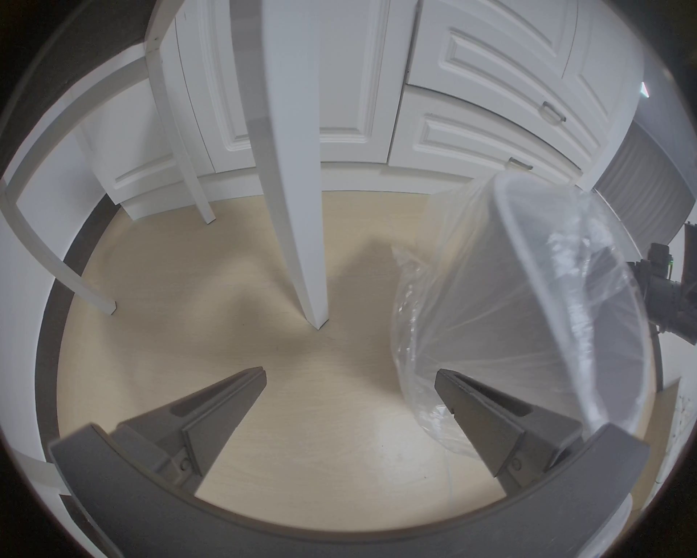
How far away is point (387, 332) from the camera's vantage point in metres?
0.29

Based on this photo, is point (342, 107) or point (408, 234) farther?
point (408, 234)

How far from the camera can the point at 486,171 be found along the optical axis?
15.84 inches

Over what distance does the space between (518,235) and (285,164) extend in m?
0.11

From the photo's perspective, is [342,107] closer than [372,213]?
Yes

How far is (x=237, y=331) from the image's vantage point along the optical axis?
26.5 cm

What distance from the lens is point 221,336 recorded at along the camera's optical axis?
0.26 m

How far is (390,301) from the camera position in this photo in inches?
12.39

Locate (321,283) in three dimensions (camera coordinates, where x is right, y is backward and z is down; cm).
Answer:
(-2.5, -17.6, 0.4)

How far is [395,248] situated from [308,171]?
1.039ft

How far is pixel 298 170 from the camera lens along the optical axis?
0.254ft

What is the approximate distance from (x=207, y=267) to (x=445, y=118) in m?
0.58

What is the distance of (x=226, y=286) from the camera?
0.991 feet

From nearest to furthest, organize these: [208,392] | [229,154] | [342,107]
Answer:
1. [208,392]
2. [342,107]
3. [229,154]

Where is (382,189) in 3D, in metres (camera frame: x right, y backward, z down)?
(0.089, -0.467, -0.239)

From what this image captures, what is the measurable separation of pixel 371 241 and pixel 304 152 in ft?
1.03

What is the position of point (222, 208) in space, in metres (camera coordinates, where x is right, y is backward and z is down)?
(-0.322, -0.408, -0.181)

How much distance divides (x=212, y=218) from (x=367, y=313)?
1.370 ft

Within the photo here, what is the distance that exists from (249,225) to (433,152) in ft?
1.49

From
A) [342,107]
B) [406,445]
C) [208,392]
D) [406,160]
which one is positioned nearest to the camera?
[208,392]

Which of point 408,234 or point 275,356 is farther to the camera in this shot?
point 408,234

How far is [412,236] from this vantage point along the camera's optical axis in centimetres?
39.7

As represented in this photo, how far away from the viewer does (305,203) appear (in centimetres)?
9.5
